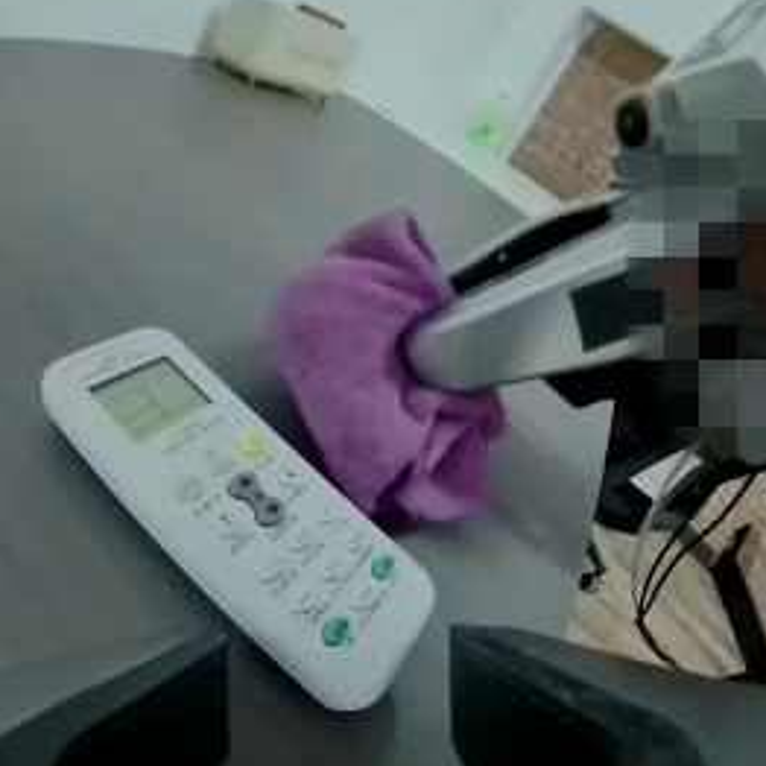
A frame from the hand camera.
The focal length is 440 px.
(1) What gripper opening do I need for the remote control? Answer in a sentence.
Solution: The remote control measures 4.6 centimetres across.
